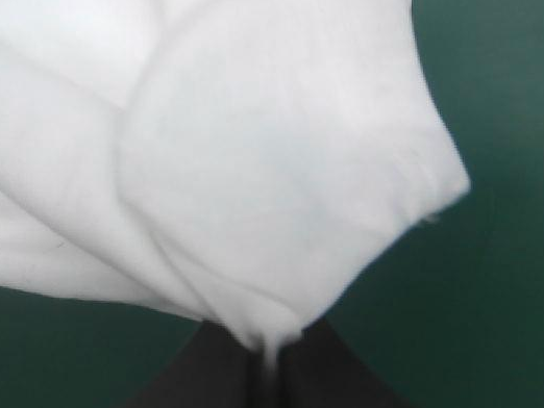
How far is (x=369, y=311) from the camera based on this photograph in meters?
0.186

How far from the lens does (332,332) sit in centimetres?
9.3

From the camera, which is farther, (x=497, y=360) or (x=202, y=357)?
(x=497, y=360)

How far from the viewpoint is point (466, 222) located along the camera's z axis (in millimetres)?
169

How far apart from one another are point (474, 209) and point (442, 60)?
0.049 meters

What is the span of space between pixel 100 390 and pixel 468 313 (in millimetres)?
154

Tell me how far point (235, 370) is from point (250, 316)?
18mm

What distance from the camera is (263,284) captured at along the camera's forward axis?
4.38 inches

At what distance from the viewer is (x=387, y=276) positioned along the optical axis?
181 millimetres

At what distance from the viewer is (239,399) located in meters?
0.073

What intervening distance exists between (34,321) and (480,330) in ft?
0.577

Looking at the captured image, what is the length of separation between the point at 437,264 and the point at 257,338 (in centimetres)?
9.8

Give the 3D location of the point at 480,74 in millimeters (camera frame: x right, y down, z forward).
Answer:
(62, -39, 153)

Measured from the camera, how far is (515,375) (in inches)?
7.19

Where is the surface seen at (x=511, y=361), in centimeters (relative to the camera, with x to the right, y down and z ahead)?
(8.1, 5.3, 18.1)

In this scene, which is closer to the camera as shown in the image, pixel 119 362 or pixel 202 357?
pixel 202 357

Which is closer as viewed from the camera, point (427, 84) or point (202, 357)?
point (202, 357)

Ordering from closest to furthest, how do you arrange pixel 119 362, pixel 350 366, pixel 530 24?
1. pixel 350 366
2. pixel 530 24
3. pixel 119 362

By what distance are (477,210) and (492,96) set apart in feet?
0.120

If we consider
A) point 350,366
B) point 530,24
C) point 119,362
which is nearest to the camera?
point 350,366

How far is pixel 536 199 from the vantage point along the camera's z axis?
16.3cm

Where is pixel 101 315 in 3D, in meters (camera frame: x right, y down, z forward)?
(-0.069, 0.046, 0.212)

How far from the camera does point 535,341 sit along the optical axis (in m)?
0.177
